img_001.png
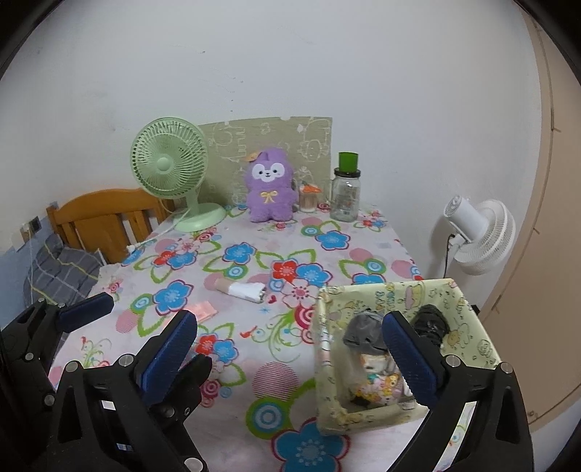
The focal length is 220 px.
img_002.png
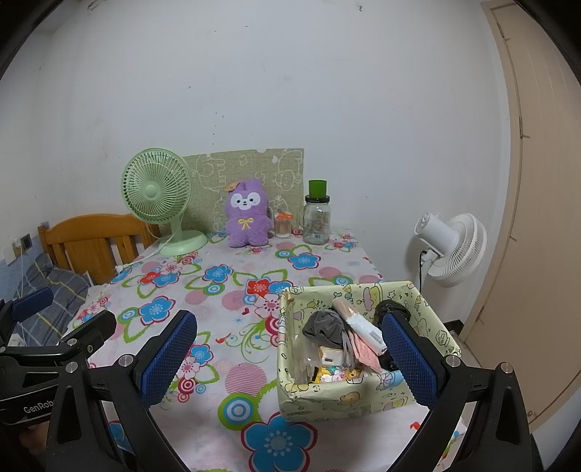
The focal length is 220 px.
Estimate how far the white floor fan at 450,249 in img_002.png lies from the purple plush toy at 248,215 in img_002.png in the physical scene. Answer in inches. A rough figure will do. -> 27
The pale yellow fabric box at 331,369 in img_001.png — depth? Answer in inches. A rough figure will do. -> 7
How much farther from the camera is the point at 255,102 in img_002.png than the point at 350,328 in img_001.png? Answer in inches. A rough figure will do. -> 15
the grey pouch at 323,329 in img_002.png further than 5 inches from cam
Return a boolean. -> True
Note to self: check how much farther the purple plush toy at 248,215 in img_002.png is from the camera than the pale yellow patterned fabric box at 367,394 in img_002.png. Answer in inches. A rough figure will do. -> 19
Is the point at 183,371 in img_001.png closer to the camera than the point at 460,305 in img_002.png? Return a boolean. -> True
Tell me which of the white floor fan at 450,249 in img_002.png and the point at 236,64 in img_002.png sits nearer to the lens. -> point at 236,64 in img_002.png
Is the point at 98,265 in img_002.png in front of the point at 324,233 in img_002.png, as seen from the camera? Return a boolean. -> False
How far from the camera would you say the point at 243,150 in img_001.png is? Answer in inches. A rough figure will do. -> 26
